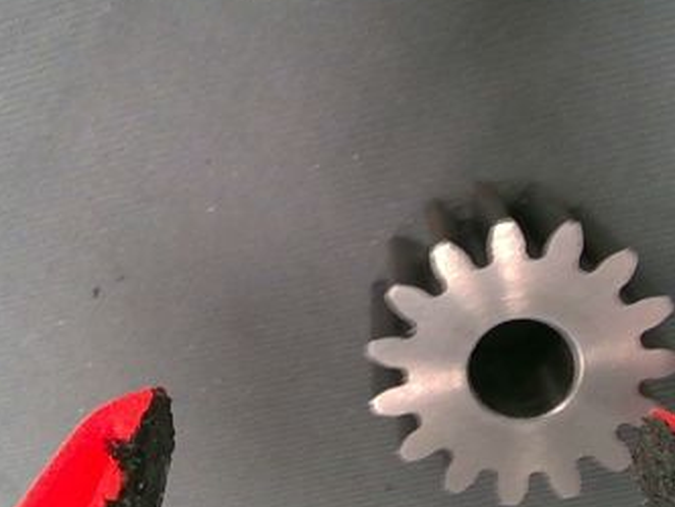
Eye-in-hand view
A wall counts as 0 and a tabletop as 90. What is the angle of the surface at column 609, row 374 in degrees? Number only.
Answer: 88
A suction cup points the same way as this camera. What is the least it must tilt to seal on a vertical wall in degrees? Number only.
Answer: 74
